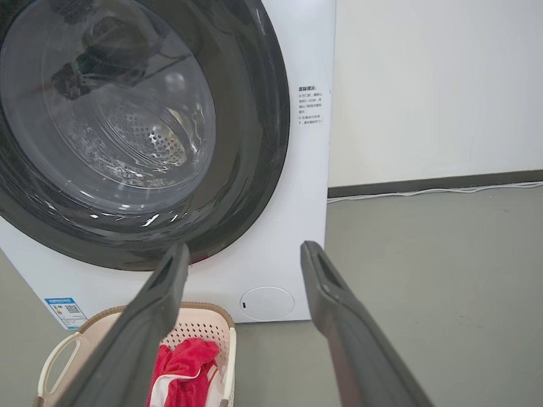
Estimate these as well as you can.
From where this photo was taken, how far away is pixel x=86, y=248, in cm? 45.4 centimetres, roughly.
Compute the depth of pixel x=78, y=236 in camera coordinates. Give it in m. The camera is 0.449 metres from pixel x=78, y=236.
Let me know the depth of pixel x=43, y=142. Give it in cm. It's 41.8 centimetres away.
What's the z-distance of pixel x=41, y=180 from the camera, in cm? Around 42.6 centimetres.
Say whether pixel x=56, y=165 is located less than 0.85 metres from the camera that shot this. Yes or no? Yes.
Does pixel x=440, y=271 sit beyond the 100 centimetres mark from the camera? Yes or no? No.
